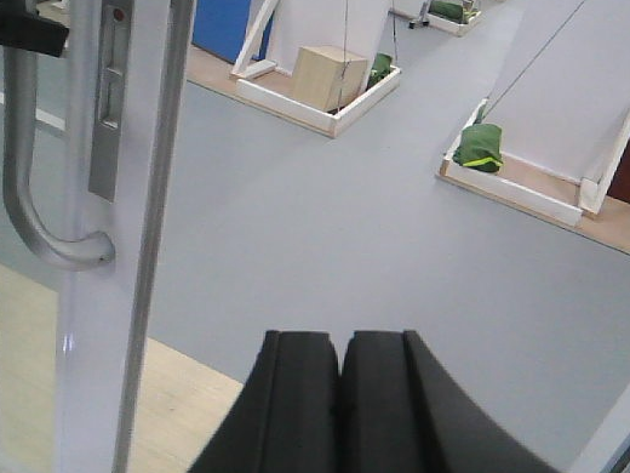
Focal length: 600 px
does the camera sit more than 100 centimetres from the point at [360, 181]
Yes.
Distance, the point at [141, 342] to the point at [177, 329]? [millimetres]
955 millimetres.
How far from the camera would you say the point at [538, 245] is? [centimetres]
229.5 centimetres.
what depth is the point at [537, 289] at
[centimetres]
204.4 centimetres.
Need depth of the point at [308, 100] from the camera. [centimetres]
275.4 centimetres.
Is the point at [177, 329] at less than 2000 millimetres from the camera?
Yes.
